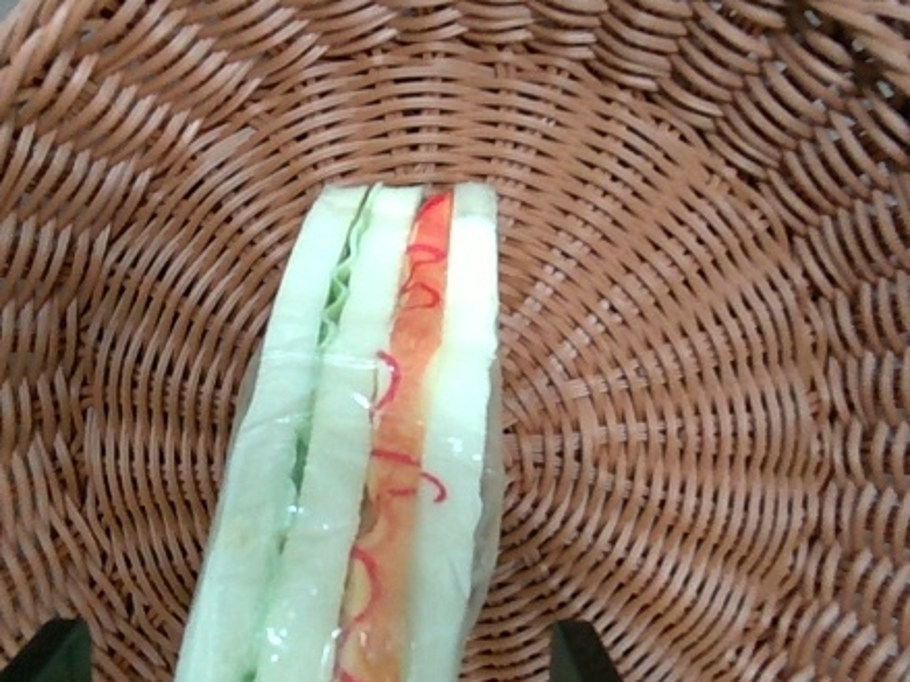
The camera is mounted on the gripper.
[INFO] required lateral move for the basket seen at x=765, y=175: right
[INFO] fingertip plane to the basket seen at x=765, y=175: 6.3 cm
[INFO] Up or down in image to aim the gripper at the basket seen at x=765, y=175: up
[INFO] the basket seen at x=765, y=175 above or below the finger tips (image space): above
